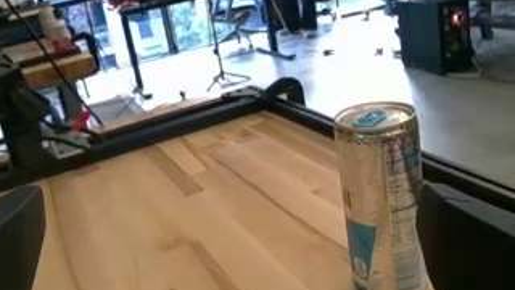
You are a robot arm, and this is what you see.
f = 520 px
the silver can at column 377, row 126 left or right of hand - Right
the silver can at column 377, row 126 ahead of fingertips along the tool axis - 8.2 in
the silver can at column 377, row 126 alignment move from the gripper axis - Right by 4.1 in, down by 2.2 in
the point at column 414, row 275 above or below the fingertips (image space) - Below
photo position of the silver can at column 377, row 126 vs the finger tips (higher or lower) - Higher
